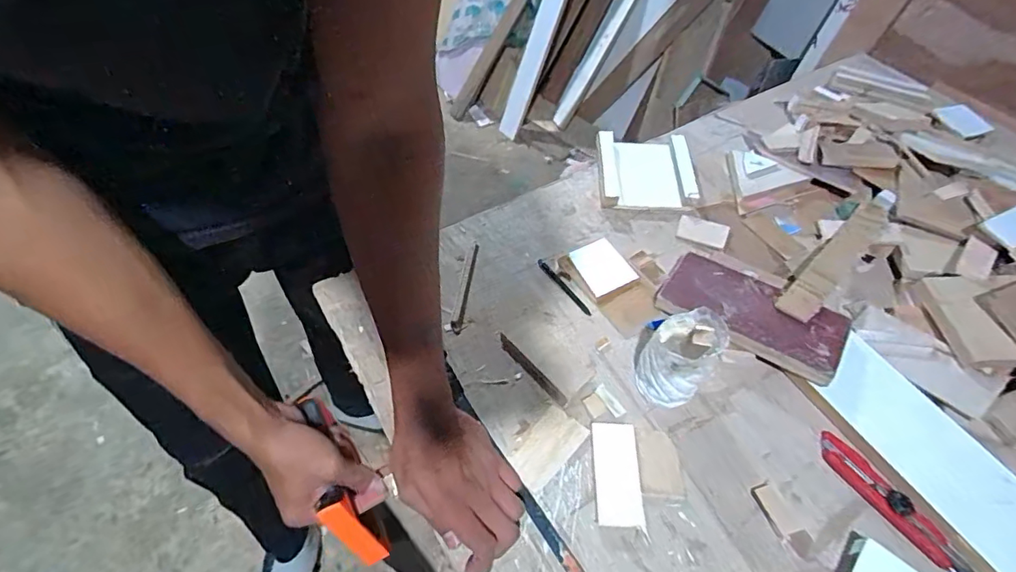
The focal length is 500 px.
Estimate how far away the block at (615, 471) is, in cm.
49.0
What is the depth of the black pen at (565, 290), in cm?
62.9
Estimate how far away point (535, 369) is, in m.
0.553
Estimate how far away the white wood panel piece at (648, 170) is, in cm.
73.7
